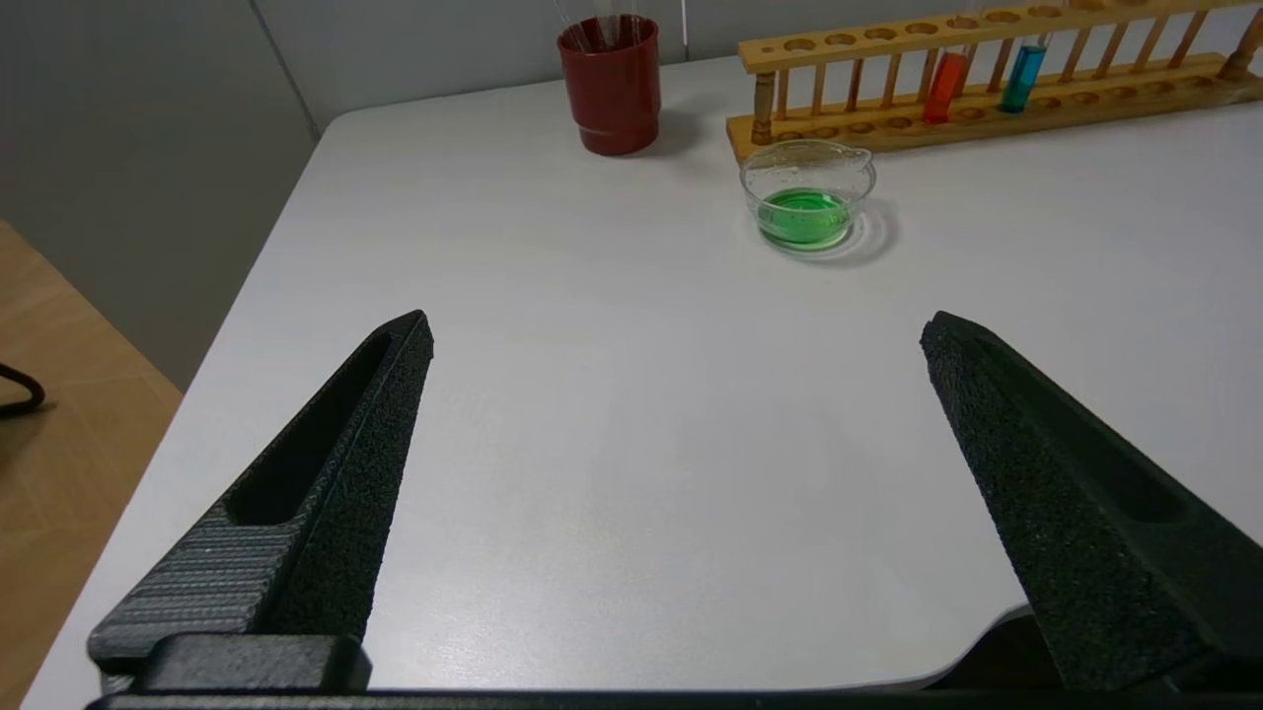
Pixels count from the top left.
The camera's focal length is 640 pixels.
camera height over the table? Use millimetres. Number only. 276
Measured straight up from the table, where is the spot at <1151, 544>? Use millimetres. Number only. 203
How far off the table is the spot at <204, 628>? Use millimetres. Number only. 215
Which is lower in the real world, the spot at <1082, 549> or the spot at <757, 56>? spot at <757, 56>
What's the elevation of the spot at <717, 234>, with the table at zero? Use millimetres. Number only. 0
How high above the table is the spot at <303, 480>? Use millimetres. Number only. 208
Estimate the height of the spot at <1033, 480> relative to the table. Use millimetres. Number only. 192
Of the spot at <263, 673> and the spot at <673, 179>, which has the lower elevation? spot at <673, 179>
